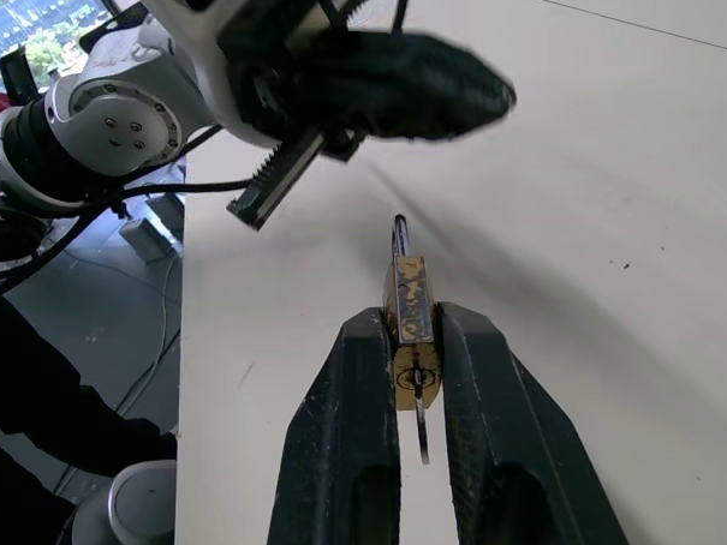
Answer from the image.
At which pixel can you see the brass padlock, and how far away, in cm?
(409, 306), 9.2 centimetres

